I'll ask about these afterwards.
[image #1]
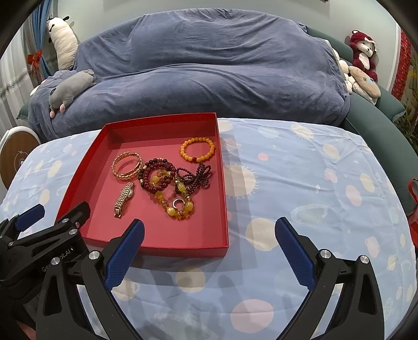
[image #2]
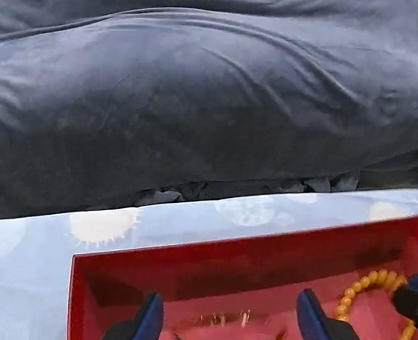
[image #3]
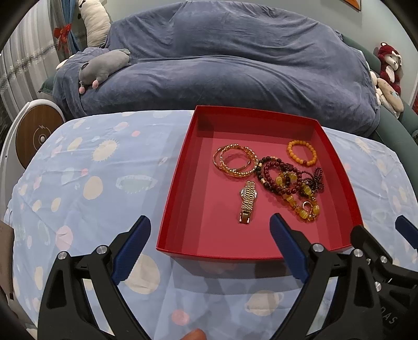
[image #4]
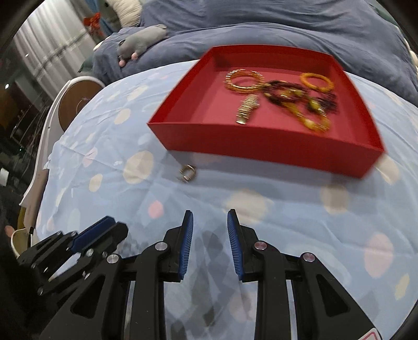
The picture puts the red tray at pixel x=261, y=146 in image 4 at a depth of 138 mm.
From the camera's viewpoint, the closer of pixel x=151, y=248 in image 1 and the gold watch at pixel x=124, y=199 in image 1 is pixel x=151, y=248 in image 1.
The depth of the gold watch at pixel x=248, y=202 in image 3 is 197 mm.
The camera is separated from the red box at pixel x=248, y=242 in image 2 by 161 mm.
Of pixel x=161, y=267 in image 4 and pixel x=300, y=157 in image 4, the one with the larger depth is pixel x=300, y=157 in image 4.
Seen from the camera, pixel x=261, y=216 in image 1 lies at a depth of 207 mm.
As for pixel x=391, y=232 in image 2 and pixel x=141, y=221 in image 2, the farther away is pixel x=141, y=221 in image 2.
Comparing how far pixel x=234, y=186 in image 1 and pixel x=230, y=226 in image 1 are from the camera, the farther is pixel x=234, y=186 in image 1.
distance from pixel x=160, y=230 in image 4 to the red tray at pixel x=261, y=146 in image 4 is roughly 125 mm
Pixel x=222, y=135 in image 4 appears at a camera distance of 141 mm.
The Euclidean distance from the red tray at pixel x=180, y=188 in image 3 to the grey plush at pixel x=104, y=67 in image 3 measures 1034 mm.
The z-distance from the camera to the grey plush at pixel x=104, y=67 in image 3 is 689 mm.
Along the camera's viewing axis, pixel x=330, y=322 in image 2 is 83 mm out.
